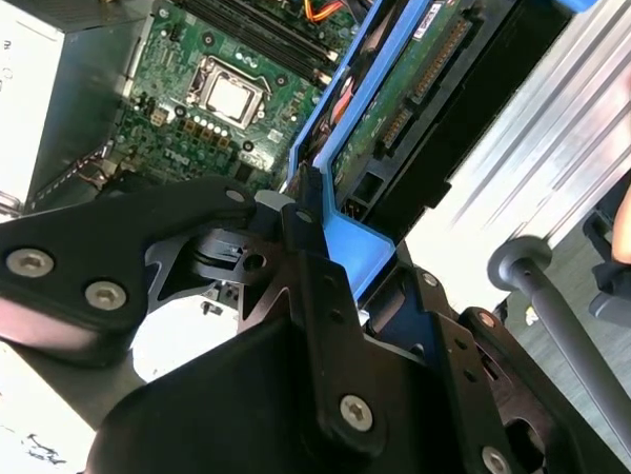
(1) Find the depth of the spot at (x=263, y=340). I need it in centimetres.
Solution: I'd estimate 7.6 cm.
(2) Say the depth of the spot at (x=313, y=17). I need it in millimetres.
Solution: Roughly 345 mm.
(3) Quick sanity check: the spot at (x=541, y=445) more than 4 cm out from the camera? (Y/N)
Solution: Y
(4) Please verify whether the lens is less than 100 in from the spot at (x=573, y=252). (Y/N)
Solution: Y
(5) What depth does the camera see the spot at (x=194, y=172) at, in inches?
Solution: 17.4 in or so.
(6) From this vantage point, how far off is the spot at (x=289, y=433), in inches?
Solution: I'd say 2.5 in.
